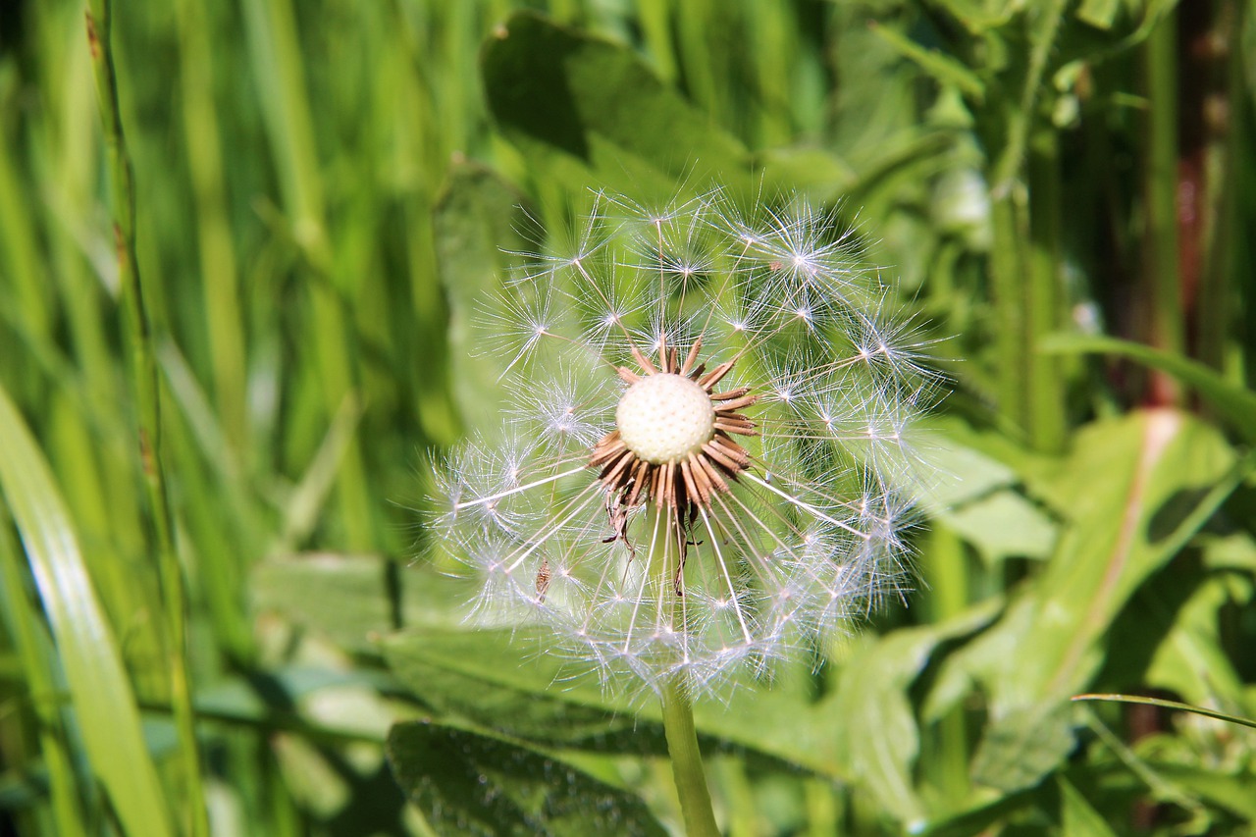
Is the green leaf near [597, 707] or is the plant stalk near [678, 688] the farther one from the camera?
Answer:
the green leaf
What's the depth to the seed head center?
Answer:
approximately 0.140 m
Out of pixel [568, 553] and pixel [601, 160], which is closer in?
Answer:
pixel [568, 553]
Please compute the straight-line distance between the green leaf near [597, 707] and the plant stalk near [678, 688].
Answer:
approximately 0.027 m
